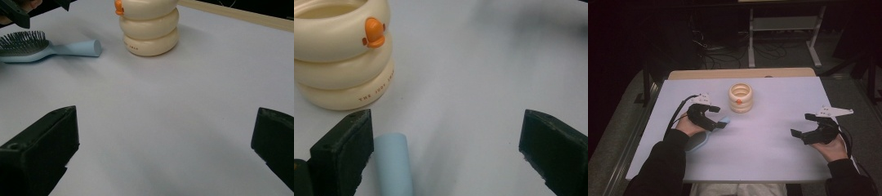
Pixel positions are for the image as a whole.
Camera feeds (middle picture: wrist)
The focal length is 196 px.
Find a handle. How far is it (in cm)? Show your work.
Location: (394, 173)
Opposite edges: (377, 177), (410, 173)
Span in pixels = √((410 - 377)² + (177 - 173)²) = 33 px
Actual span ≈ 2.6 cm
Distance = focal length · actual span / span in pixels = 196 · 2.6 / 33 = 15.4 cm
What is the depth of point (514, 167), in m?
0.191
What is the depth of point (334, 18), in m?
0.135
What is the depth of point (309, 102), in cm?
20.9
